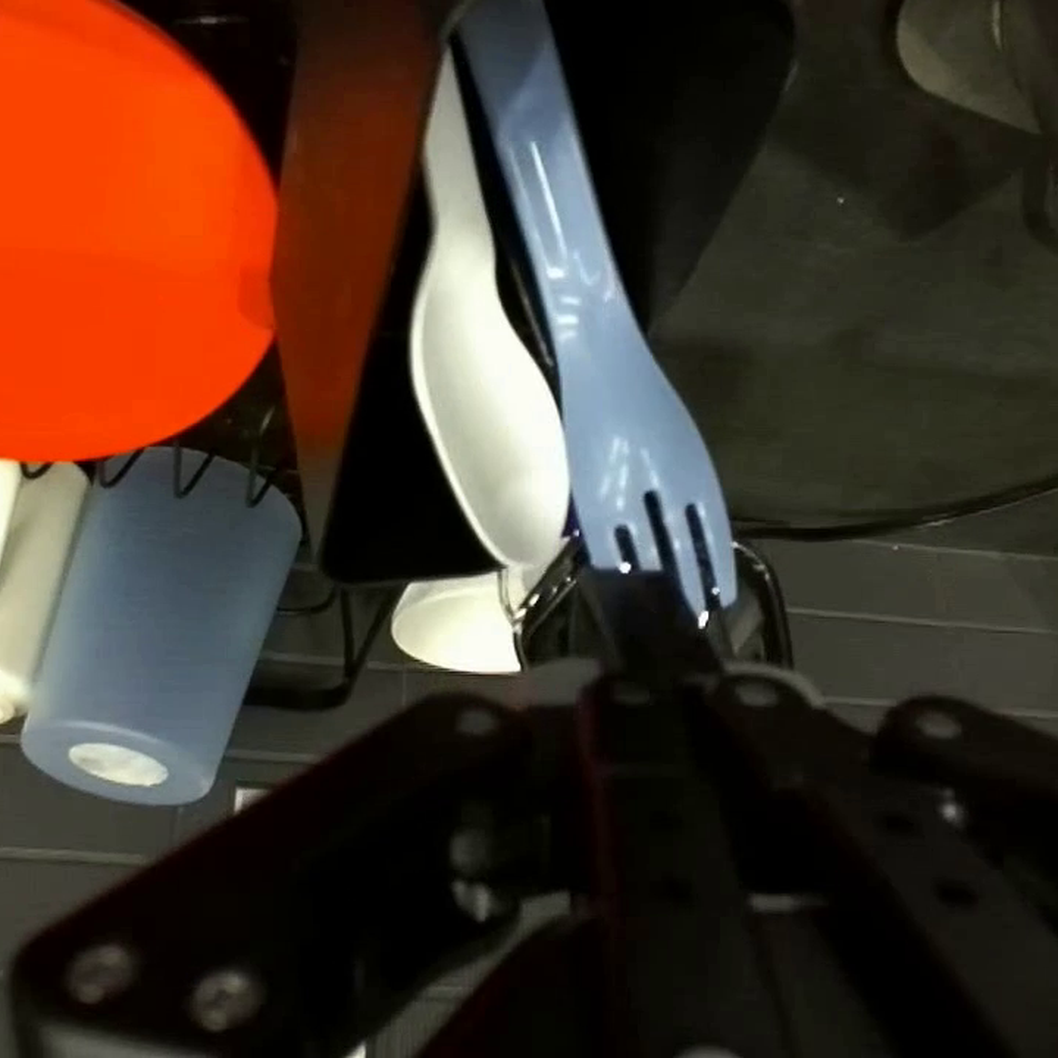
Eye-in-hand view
From where the picture was taken, the blue-grey fork at (644,479) is about 19.1 cm away.
For the blue cup at (180,560), the width is 7.7 cm.
The real-world length of the blue cup at (180,560) comes to approximately 13.2 cm.
The estimated depth of the blue cup at (180,560) from the camera is 40.2 cm.
